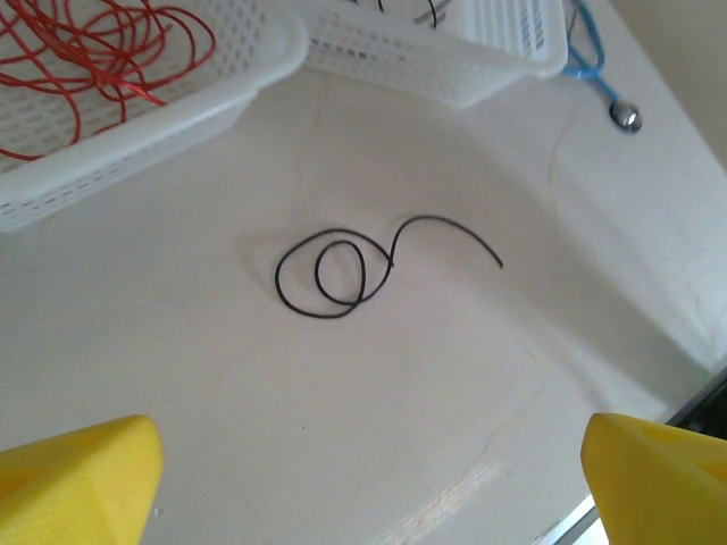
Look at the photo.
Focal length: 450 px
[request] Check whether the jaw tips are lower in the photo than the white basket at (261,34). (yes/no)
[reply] yes
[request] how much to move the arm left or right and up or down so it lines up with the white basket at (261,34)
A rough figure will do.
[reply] left: 0.08 meters, up: 0.09 meters
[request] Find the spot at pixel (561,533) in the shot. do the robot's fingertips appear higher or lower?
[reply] higher
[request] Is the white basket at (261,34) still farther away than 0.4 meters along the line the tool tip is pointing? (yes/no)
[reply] no
